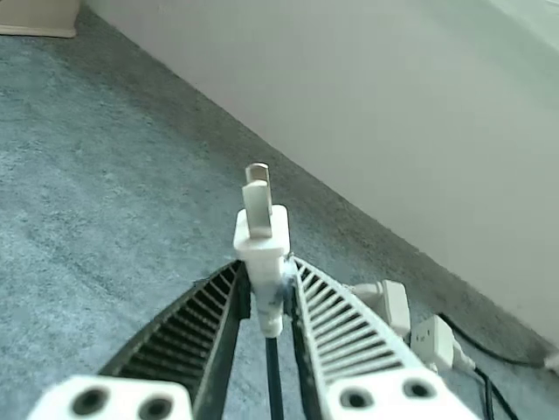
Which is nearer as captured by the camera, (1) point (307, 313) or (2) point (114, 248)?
(1) point (307, 313)

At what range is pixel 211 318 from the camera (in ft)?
0.330

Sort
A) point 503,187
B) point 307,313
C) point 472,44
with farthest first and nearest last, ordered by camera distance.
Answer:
point 503,187 > point 472,44 > point 307,313

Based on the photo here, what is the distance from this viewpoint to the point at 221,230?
1.042ft

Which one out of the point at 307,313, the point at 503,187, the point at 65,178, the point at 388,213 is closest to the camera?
the point at 307,313

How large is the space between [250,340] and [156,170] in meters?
0.165

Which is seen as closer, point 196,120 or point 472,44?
point 472,44

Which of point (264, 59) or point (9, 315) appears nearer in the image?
point (9, 315)

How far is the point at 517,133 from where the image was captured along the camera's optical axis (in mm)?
380

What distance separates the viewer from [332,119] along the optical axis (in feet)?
1.428

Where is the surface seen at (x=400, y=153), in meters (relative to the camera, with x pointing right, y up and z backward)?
(0.130, 0.061, -0.427)

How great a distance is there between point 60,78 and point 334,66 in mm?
261

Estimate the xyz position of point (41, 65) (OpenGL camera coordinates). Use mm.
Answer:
(-216, 131, -357)

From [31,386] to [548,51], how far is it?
43.7 centimetres

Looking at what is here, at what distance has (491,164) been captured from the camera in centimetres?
40.1

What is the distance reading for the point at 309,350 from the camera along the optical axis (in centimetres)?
9.0

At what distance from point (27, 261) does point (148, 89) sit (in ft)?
0.851

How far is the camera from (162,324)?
0.312 ft

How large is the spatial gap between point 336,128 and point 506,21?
0.589 feet

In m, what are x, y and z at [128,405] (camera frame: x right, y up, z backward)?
(-0.027, -0.034, -0.070)

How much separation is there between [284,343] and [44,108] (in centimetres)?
25.9

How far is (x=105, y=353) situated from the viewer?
202mm

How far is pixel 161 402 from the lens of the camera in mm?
72
